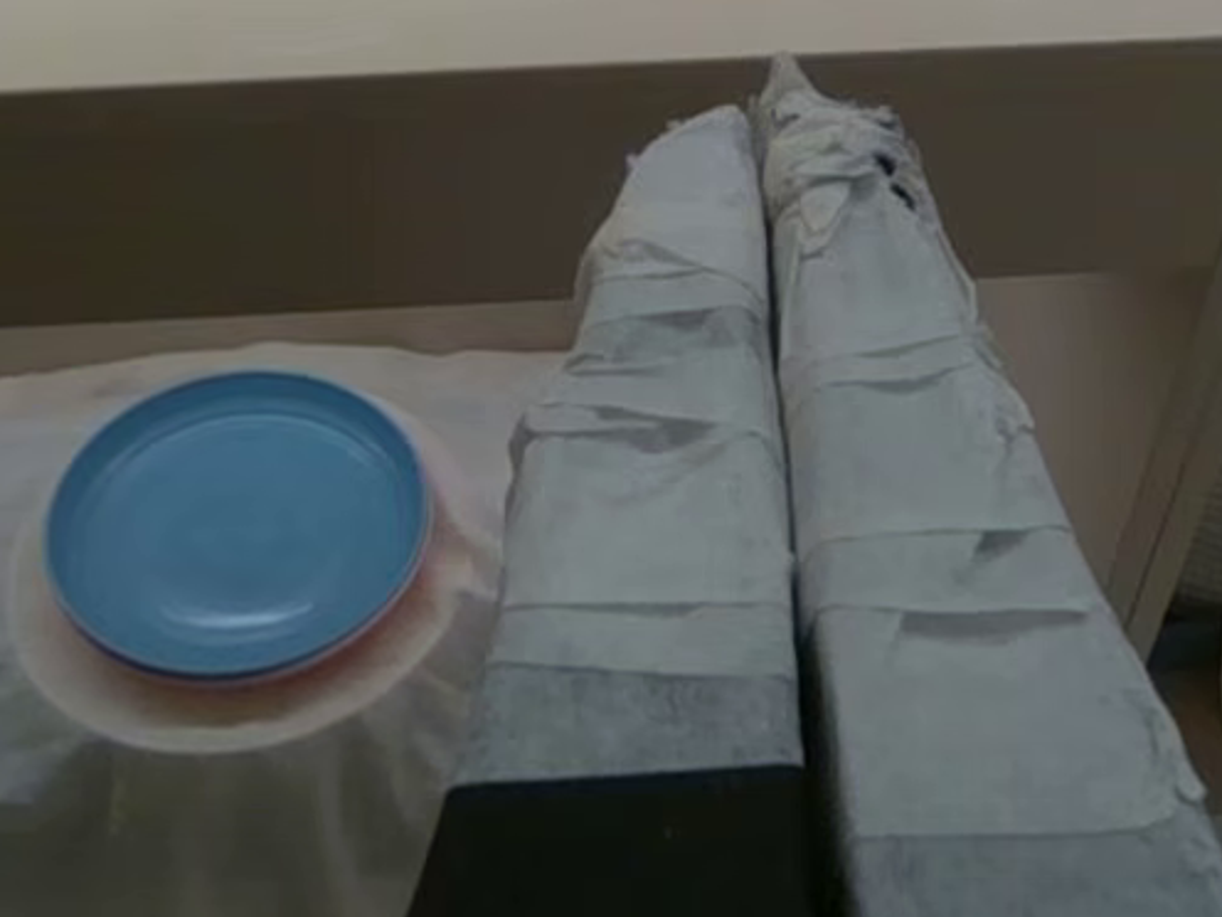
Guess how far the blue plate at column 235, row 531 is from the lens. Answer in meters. About 0.846 m.
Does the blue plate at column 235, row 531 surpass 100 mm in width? Yes
